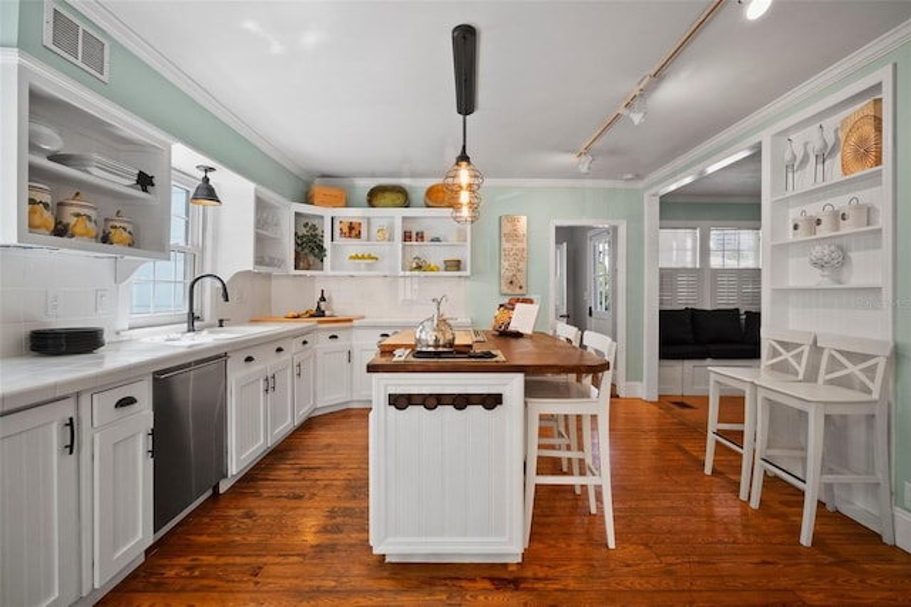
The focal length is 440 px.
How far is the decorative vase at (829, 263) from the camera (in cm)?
268.2
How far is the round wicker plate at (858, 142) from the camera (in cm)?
245.1
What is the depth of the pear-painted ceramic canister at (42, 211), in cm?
182.6
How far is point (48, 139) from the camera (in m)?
1.877
